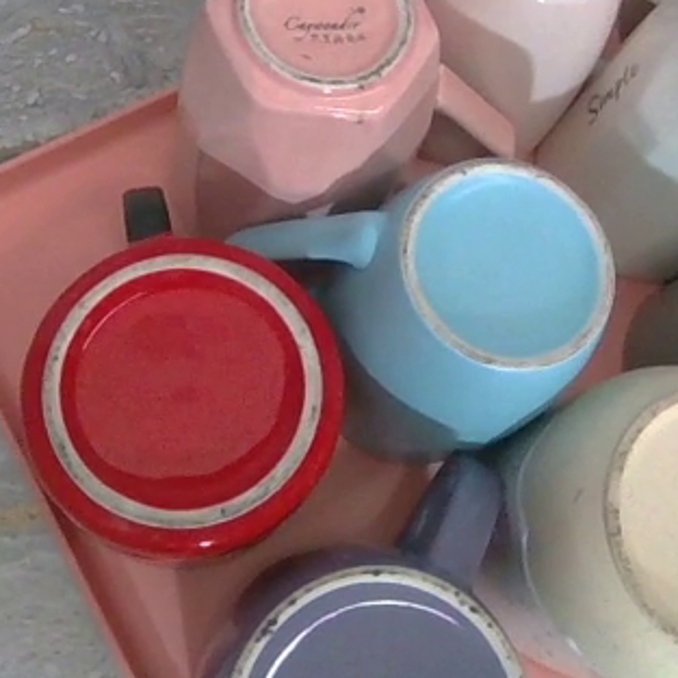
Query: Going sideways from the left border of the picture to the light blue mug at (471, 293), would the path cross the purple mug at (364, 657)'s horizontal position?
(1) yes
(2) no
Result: 1
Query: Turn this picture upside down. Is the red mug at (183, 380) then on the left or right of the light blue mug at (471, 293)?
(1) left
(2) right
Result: 2
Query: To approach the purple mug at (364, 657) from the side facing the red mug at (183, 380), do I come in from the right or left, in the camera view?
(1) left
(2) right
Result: 1
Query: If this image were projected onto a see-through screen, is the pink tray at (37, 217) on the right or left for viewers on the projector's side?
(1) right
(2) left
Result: 2
